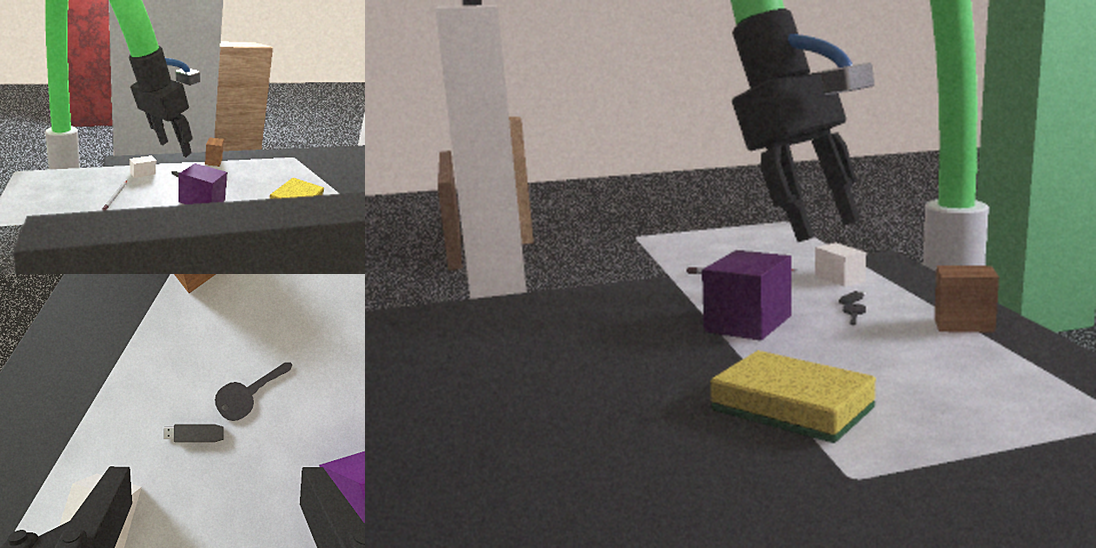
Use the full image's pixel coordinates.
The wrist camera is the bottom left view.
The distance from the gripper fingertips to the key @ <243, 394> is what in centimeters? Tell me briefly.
8.6 centimeters.

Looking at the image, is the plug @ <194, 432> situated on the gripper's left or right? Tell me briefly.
left

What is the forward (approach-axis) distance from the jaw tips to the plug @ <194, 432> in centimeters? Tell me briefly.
7.2 centimeters in the pointing direction.

